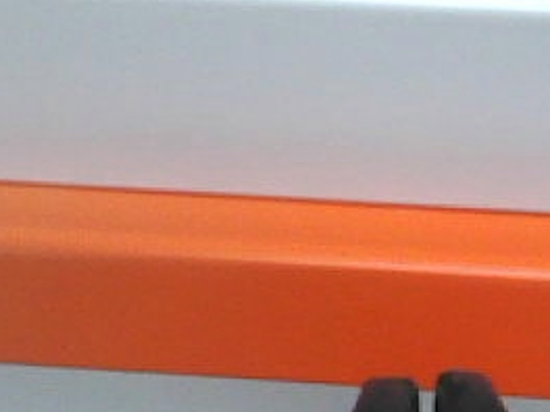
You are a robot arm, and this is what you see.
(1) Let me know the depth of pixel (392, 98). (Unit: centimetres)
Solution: 18
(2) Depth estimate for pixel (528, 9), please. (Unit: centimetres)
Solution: 17
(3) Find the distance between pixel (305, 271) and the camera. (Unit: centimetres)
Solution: 17
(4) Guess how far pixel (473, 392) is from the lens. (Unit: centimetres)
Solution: 11
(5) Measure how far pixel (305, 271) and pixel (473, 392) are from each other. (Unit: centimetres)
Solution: 7
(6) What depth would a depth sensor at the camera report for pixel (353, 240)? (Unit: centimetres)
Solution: 18
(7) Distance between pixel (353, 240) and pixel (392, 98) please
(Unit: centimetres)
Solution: 3
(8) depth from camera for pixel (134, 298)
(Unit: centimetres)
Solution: 18
